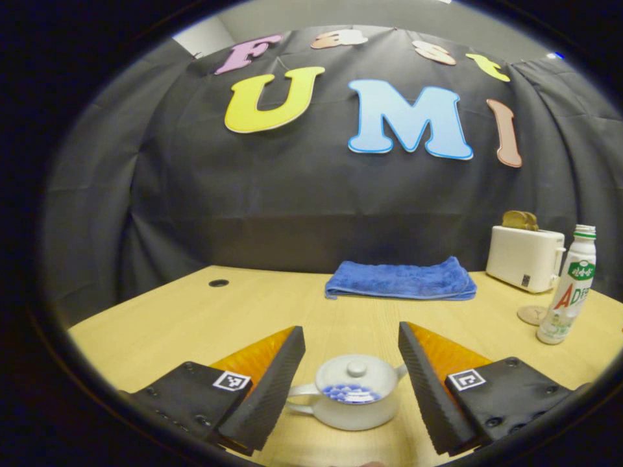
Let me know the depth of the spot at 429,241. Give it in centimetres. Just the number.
49.4
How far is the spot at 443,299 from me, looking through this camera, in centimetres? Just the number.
34.4
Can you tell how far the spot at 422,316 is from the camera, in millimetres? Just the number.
298
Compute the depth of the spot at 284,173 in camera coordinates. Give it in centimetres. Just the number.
55.8
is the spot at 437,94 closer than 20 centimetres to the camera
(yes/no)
No
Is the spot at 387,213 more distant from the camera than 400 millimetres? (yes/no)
Yes
